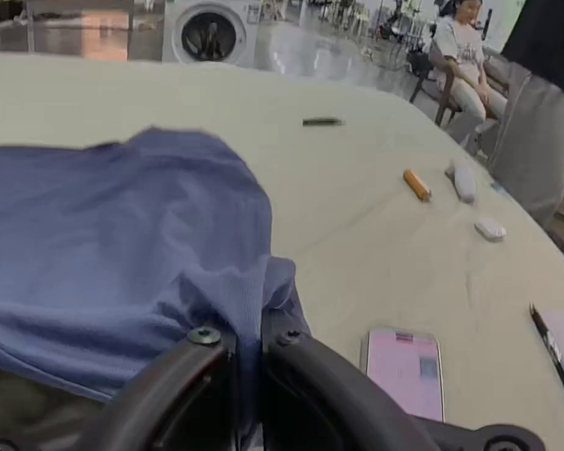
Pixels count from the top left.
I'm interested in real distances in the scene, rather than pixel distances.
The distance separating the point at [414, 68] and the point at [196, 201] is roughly 4926 mm.
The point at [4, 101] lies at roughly 585 mm from the camera.
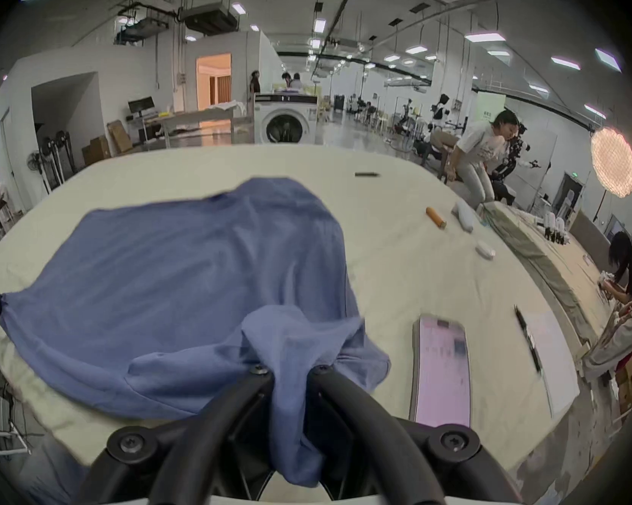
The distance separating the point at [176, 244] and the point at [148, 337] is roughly 182 mm.
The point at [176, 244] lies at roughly 328 mm from the camera.
